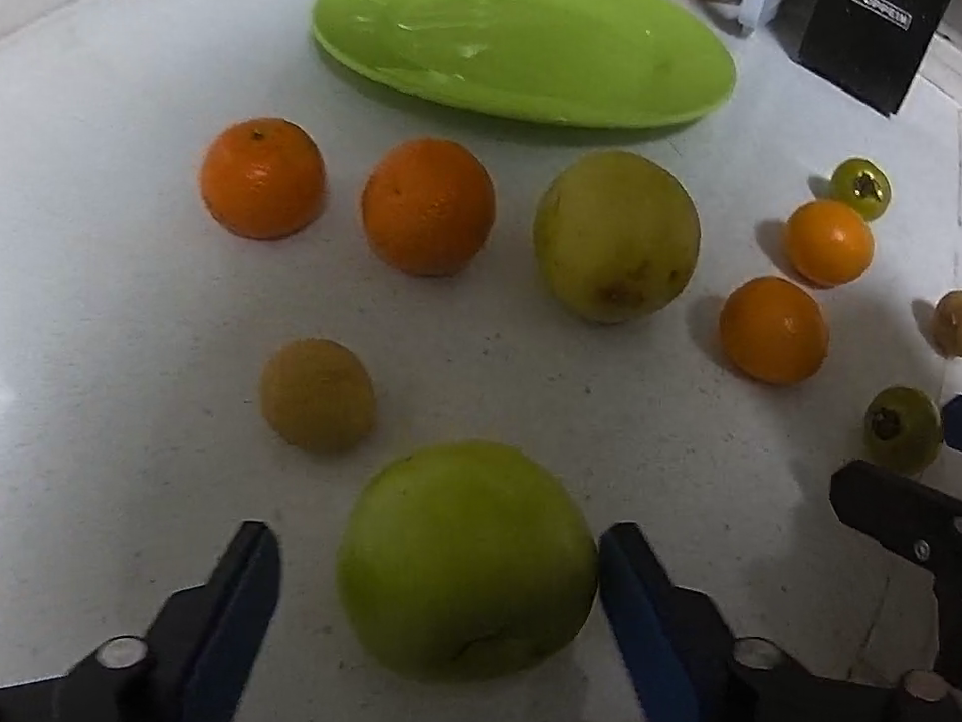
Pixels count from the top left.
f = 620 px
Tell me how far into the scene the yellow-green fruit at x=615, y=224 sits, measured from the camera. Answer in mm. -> 155 mm
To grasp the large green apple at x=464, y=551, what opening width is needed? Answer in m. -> 0.047 m
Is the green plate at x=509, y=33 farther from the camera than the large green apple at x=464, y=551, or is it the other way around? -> The green plate
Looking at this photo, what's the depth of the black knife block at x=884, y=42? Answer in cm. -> 28.0 cm
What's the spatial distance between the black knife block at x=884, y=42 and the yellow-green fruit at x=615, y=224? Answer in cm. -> 32.3 cm
